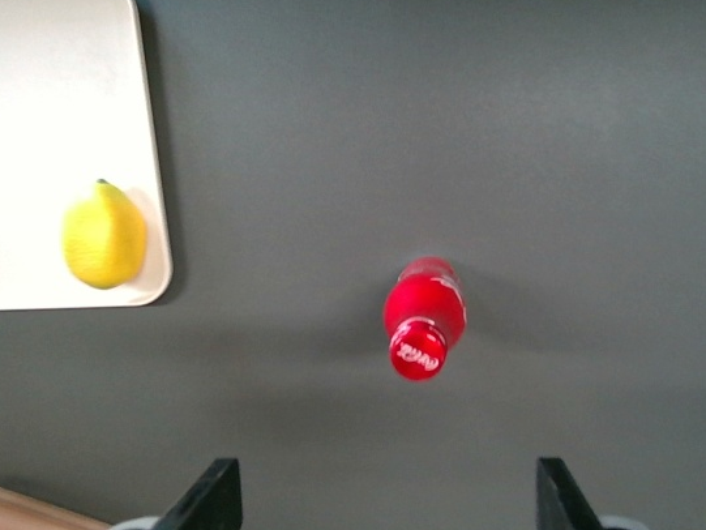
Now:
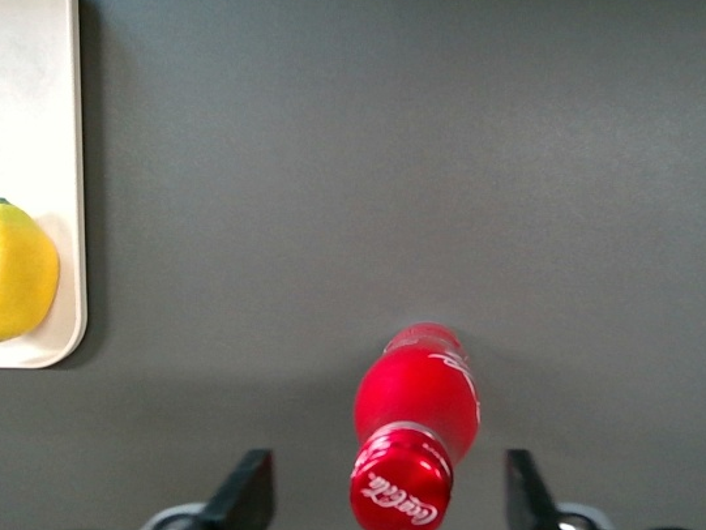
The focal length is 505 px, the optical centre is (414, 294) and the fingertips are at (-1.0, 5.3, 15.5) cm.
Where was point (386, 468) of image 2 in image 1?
[409, 339]
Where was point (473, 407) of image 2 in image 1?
[461, 312]
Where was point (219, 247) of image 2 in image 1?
[267, 207]
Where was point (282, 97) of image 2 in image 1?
[306, 84]
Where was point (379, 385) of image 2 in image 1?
[399, 300]
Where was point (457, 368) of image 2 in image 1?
[450, 287]
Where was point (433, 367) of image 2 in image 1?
[434, 286]
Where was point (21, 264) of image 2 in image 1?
[124, 229]
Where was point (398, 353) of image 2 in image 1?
[409, 278]
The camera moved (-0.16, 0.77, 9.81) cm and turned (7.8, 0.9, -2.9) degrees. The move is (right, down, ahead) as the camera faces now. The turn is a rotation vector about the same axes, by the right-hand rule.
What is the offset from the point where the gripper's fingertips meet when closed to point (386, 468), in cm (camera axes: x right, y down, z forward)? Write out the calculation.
Match in image 1: (409, 339)
Lens distortion: small
Without the rotation = (409, 339) rotated by (-7.8, -0.9, 2.9) degrees = (397, 409)
Parallax in y = 409 − 468 = -59 px
Pixels from centre = 409 − 294 = 115 px
Depth = (focal length × move down − pixels from centre × move ahead) ÷ parallax = (505 × 0.77 − 115 × 9.81) ÷ (-59) = (388.85 − 1128.15) ÷ (-59) = -739.3 ÷ (-59) = 12.5 cm
Right of the camera = (x − centre x) × depth ÷ focal length = (386 − 414) × 12.5 ÷ 505 = -0.7 cm
Down from the camera = (y − centre y) × depth ÷ focal length = (468 − 294) × 12.5 ÷ 505 = 4.3 cm
Offset = (right, down, depth) − fingertips = (-0.7, 4.3, 12.5) − (-1.0, 5.3, 15.5) = (0.3, -1.0, -3.0) cm
Would the fingertips close on that exact spot? maybe
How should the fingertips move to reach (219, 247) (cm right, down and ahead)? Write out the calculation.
Match in image 1: (267, 207)
Lens distortion: small
Without the rotation = (267, 207) rotated by (-7.8, -0.9, 2.9) degrees = (263, 269)
Parallax in x = 263 − 219 = 44 px
Pixels from centre = 263 − 414 = -151 px
Depth = (focal length × move right − pixels from centre × move ahead) ÷ parallax = (505 × (-0.16) − (-151) × 9.81) ÷ 44 = (-80.8 − (-1481.31)) ÷ 44 = 1400.51 ÷ 44 = 31.8 cm
Right of the camera = (x − centre x) × depth ÷ focal length = (219 − 414) × 31.8 ÷ 505 = -12.3 cm
Down from the camera = (y − centre y) × depth ÷ focal length = (247 − 294) × 31.8 ÷ 505 = -3.0 cm
Offset = (right, down, depth) − fingertips = (-12.3, -3.0, 31.8) − (-1.0, 5.3, 15.5) = (-11.3, -8.3, 16.3) cm
Would the fingertips close on that exact spot? no
